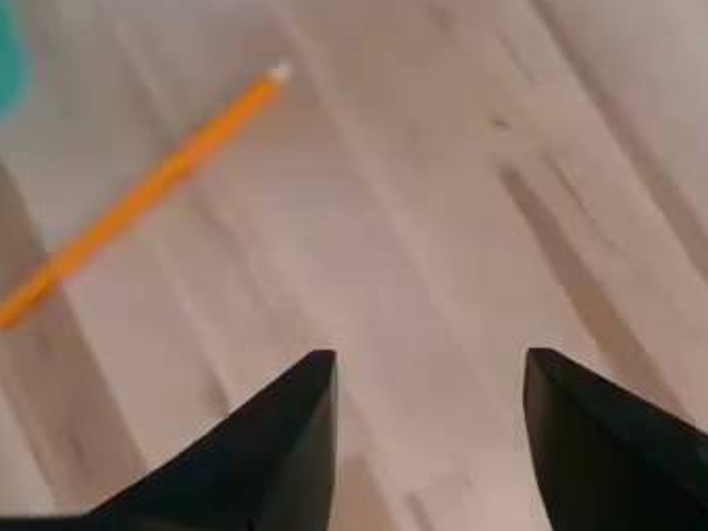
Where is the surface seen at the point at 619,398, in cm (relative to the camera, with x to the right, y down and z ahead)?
(3.4, 1.7, 8.5)

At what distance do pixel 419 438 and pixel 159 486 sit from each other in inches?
7.99

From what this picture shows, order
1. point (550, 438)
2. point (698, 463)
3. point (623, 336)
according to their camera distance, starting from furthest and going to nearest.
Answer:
point (623, 336) > point (550, 438) > point (698, 463)

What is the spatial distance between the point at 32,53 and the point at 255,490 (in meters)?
0.300

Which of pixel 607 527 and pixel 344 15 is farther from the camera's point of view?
pixel 344 15

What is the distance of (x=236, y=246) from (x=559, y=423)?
0.670ft

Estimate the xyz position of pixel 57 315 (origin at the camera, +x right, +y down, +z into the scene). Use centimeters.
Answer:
(-12.6, 2.1, 29.0)

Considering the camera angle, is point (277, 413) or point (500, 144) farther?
point (500, 144)

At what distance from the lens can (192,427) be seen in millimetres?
274

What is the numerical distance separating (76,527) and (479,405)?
22.9 centimetres

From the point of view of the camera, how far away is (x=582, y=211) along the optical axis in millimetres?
251

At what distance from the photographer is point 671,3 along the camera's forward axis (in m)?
0.250

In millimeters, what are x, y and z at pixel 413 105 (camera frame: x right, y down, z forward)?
(24, -64, 267)

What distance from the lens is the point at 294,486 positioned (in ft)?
0.229

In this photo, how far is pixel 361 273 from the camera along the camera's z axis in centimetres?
26.6

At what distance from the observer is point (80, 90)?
0.297 m

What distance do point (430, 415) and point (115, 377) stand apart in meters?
0.131

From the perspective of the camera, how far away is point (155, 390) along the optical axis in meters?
0.279

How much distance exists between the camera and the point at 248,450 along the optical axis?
70 mm

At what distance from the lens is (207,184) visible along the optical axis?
0.924 feet

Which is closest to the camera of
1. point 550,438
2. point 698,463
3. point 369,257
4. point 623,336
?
point 698,463

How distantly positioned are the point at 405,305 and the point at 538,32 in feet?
0.387
